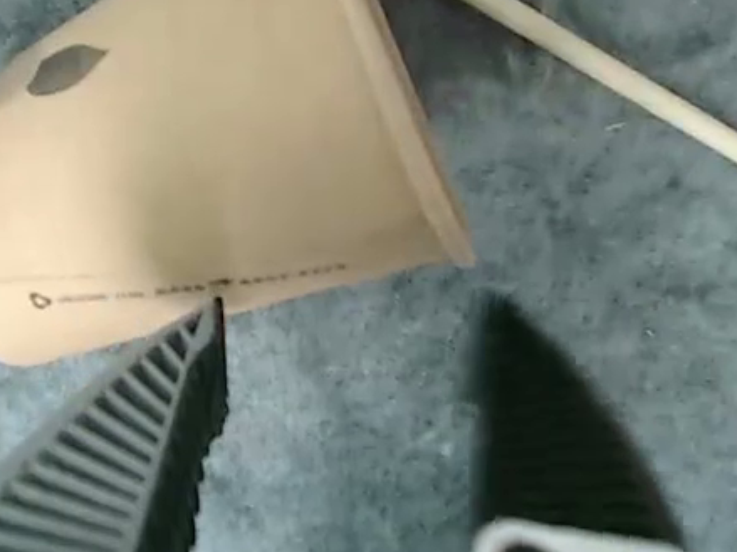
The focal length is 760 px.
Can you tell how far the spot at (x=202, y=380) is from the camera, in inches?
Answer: 4.4 inches
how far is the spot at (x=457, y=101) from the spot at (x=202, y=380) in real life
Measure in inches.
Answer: 3.4 inches
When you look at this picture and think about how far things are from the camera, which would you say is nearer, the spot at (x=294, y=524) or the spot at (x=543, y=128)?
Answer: the spot at (x=543, y=128)
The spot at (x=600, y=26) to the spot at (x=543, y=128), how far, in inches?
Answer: 0.9 inches
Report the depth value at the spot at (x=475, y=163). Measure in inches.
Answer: 6.8 inches
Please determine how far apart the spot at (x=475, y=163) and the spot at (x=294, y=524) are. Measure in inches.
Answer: 4.4 inches
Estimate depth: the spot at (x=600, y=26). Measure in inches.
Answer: 6.4 inches
